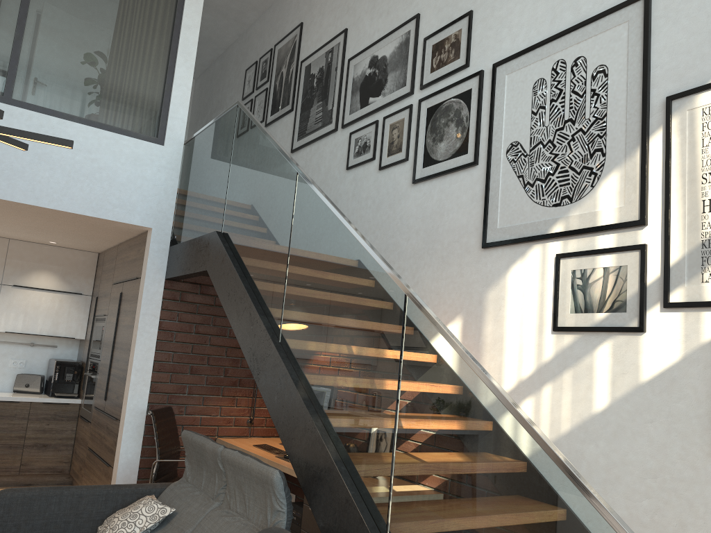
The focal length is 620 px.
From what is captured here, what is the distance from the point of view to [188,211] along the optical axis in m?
4.94

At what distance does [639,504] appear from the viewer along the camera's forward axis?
268 cm

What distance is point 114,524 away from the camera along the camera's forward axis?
10.6 ft

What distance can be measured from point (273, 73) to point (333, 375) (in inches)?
199

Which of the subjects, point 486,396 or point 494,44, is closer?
point 486,396

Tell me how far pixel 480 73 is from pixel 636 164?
1.39 metres

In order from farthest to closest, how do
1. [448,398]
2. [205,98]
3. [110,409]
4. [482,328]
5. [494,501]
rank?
[205,98]
[110,409]
[482,328]
[448,398]
[494,501]

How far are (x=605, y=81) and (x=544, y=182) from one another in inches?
23.2

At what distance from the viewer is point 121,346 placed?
206 inches

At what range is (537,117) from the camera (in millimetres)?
3514

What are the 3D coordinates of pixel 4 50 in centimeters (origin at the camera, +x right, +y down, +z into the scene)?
(-260, -160, 455)

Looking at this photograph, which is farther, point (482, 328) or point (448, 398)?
point (482, 328)

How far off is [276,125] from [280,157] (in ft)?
10.5

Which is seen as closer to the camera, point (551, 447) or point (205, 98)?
point (551, 447)

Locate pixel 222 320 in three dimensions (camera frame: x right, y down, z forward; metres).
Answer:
(-1.14, 0.46, 5.28)

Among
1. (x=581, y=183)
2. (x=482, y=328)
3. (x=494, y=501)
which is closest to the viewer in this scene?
(x=494, y=501)

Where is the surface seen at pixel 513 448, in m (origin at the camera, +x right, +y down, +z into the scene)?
(0.47, 0.55, 1.85)

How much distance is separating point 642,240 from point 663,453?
3.12ft

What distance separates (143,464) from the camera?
4.82m

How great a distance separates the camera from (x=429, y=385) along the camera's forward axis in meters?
2.21

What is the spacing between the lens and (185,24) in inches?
209

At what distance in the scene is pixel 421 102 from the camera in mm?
4478

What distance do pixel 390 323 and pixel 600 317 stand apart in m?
1.16
